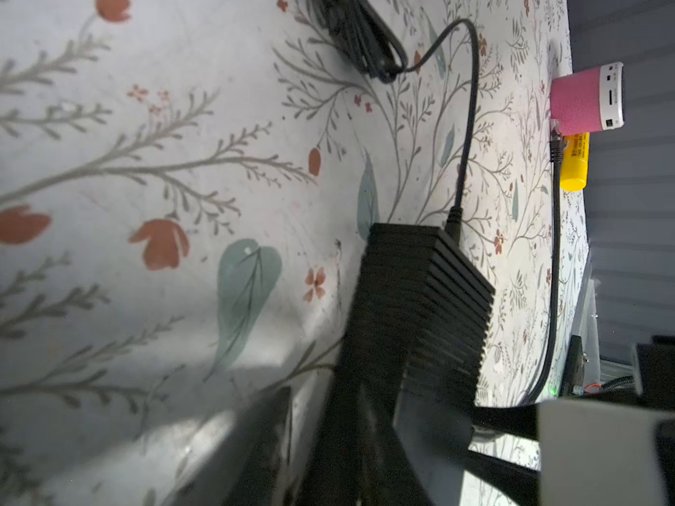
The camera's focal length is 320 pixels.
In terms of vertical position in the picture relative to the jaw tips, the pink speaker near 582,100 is further up.
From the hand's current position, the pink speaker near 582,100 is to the right.
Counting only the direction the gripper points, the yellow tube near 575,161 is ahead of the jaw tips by 29.6cm.
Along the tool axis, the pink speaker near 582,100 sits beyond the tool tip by 28.5cm.
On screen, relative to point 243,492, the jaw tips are higher.
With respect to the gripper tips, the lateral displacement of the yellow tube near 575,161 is 29.3cm right.
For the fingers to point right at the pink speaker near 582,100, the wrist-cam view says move up.
